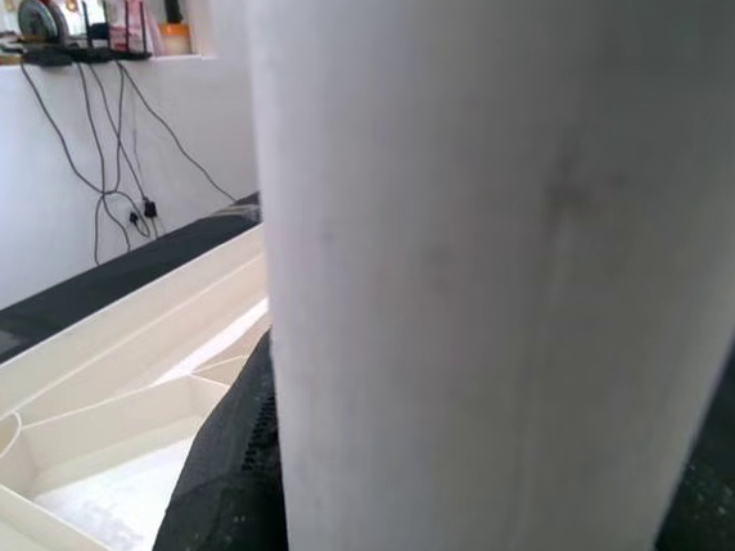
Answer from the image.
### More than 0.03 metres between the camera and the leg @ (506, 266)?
Yes

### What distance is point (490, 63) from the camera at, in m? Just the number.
0.041

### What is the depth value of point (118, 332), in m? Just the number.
0.383

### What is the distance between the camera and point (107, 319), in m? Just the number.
0.381

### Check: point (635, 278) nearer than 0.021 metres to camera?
No

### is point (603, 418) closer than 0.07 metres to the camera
Yes

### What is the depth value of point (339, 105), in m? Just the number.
0.045

